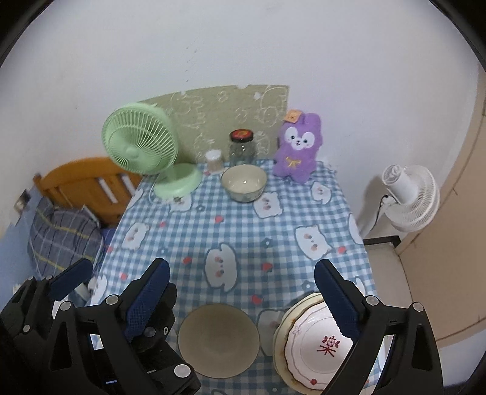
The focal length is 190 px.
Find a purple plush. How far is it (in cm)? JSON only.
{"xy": [299, 139], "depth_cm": 50.5}
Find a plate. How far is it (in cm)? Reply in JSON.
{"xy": [218, 339], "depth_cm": 26.3}
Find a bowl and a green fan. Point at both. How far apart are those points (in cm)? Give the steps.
Bowl: at (243, 181), depth ≈ 54.2 cm
Green fan: at (139, 136), depth ≈ 34.8 cm
Difference across the image ≈ 24.6 cm
Depth difference = 54.2 - 34.8 = 19.4 cm
Distance = √(difference across the image² + depth difference²) = √(24.6² + 19.4²) = 31.3 cm
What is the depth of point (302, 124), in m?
0.51
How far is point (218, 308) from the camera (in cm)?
27.5
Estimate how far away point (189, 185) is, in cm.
57.6
